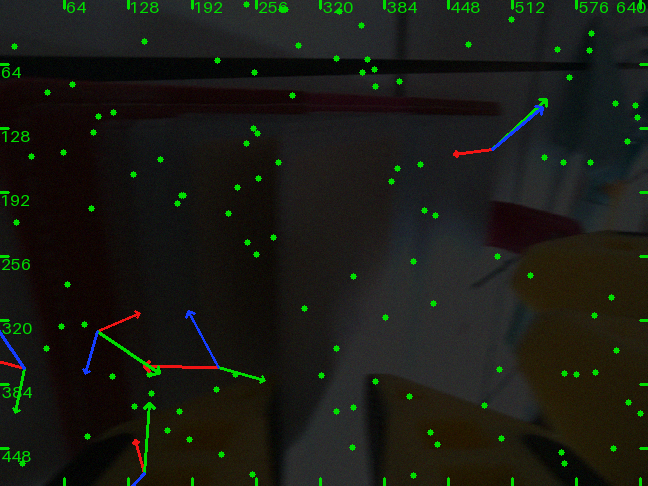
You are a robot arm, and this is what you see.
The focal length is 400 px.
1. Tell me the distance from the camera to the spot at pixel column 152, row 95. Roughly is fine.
73 mm
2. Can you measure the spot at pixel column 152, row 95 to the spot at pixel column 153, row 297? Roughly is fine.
39 mm
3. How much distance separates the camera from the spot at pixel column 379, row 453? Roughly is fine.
79 mm
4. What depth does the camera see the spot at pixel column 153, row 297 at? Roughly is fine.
81 mm
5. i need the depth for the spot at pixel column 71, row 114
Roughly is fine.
65 mm
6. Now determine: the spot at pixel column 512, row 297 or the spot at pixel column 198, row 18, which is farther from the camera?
The spot at pixel column 512, row 297
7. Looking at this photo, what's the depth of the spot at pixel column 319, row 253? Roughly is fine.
87 mm
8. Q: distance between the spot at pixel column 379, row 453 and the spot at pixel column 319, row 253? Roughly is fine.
42 mm
